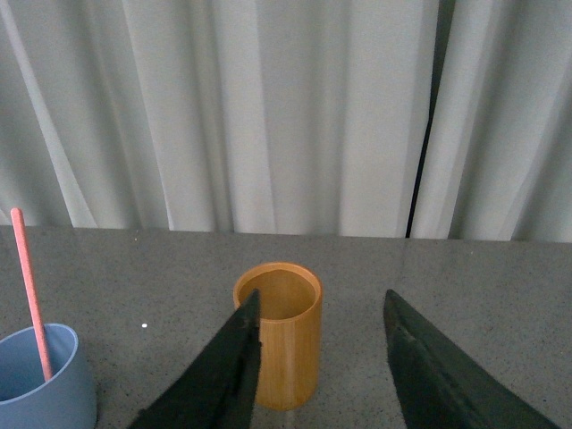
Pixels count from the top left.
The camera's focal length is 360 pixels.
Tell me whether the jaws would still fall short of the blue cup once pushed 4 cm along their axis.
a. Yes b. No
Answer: a.
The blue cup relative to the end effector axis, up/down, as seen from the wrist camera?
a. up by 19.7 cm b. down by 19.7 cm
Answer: b.
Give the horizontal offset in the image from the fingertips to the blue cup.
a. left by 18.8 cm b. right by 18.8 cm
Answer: a.
